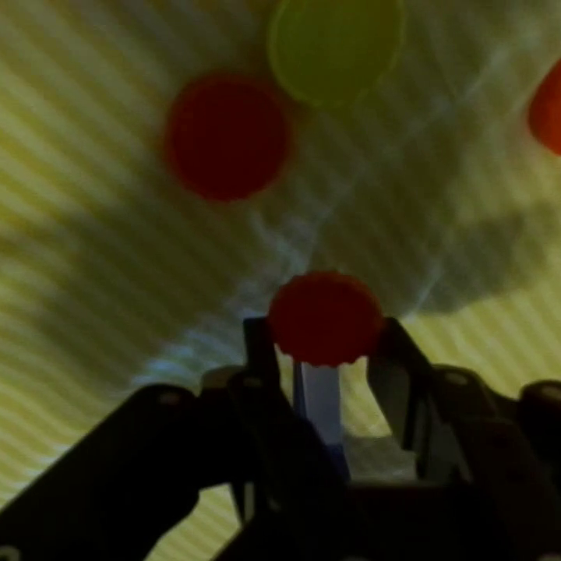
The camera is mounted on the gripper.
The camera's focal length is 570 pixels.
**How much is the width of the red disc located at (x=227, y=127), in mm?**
31 mm

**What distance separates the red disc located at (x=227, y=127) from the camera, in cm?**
14.1 cm

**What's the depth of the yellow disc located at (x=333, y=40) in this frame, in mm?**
132 mm

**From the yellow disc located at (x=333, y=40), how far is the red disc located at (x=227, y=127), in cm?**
3.2 cm

